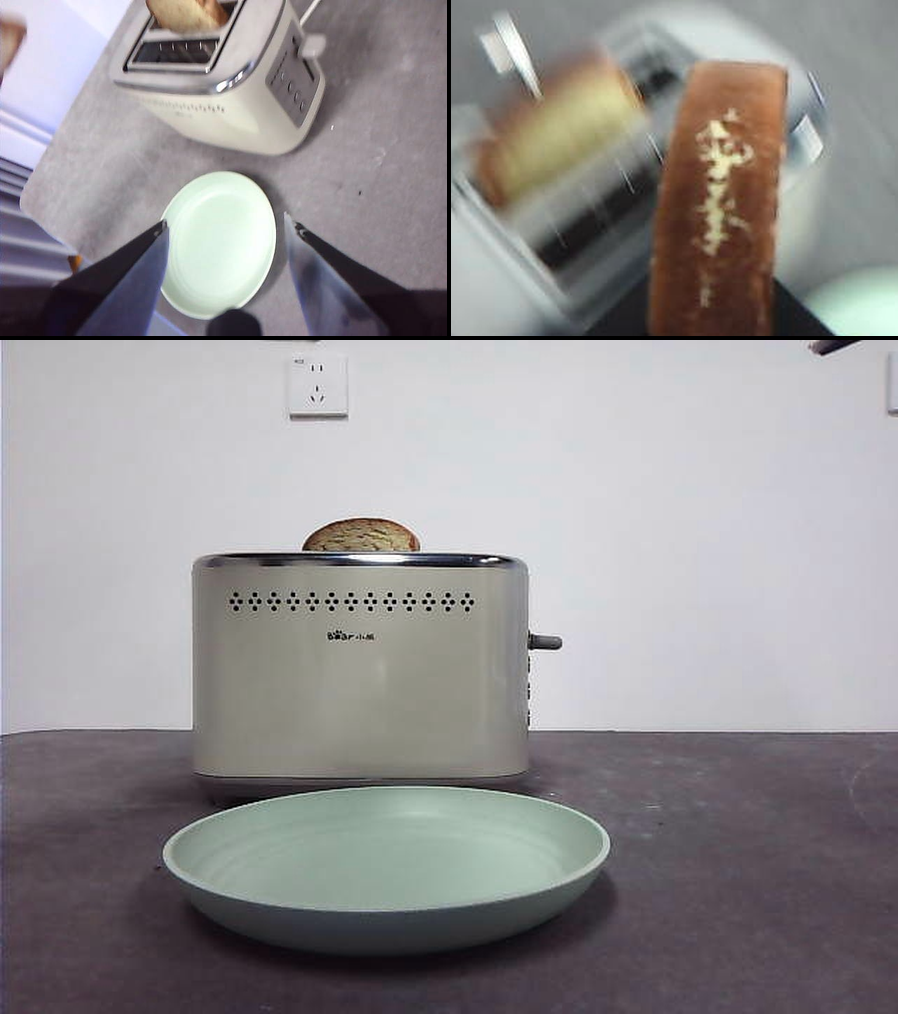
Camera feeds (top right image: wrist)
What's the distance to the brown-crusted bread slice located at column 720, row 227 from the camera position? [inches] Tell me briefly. Approximately 3.5 inches.
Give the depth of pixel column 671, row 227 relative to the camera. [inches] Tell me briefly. 3.5 inches, roughly.
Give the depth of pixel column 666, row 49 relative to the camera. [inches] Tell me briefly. 17.1 inches or so.
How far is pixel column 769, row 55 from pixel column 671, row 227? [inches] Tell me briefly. About 13.7 inches apart.
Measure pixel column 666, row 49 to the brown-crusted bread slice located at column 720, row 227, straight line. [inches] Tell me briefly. My estimate is 14.0 inches.
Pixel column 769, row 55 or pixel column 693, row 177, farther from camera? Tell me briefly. Probably pixel column 769, row 55.
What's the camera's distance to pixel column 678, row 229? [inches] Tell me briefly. I'd estimate 3.5 inches.
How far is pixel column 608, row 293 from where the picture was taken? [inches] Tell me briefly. It's about 14.4 inches away.
